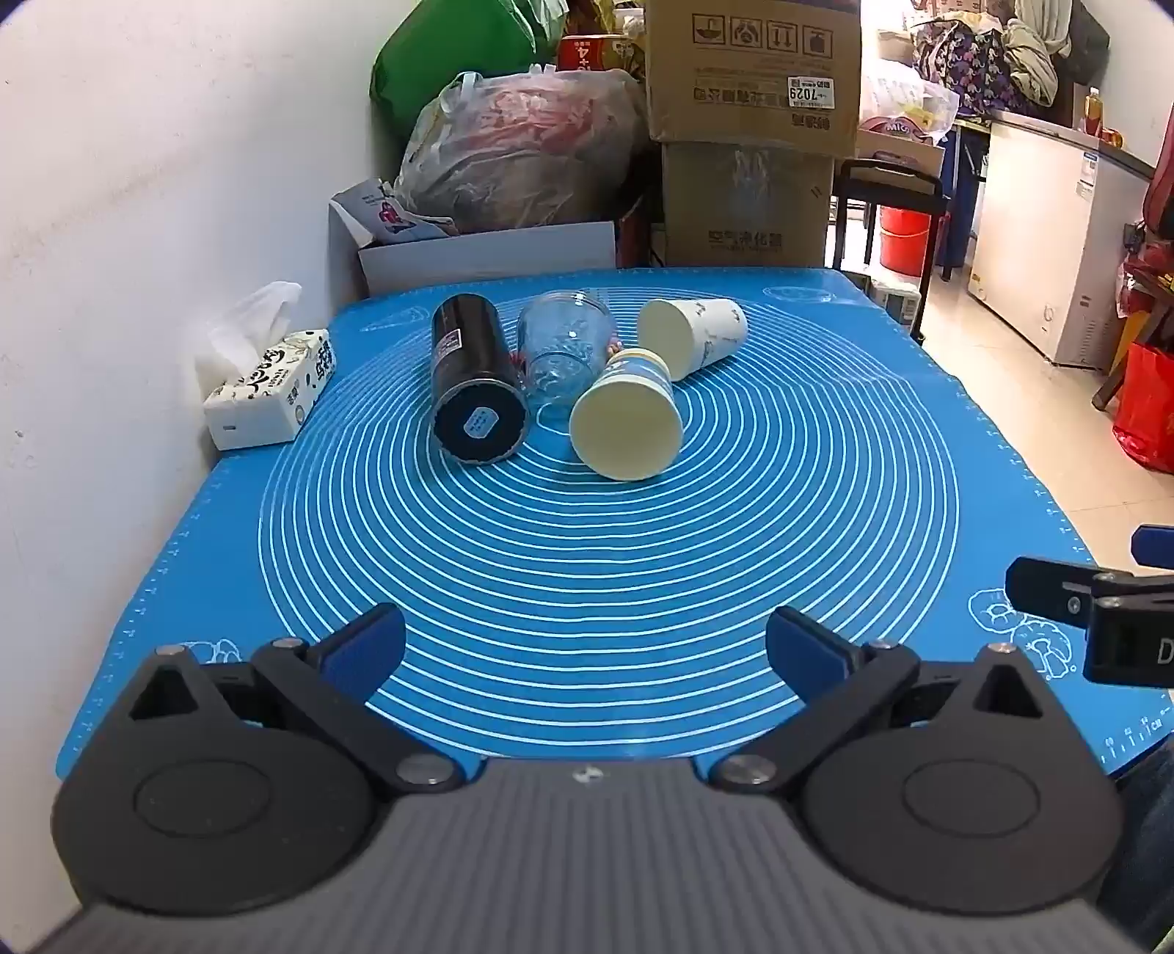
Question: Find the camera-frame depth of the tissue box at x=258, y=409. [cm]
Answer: Maybe 40.1 cm.

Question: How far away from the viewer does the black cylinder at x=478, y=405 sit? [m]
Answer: That's 0.356 m.

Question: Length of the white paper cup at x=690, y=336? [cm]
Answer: 9.2 cm or so.

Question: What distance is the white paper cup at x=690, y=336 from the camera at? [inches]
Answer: Roughly 16.3 in.

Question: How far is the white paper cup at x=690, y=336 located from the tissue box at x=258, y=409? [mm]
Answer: 363 mm or so.

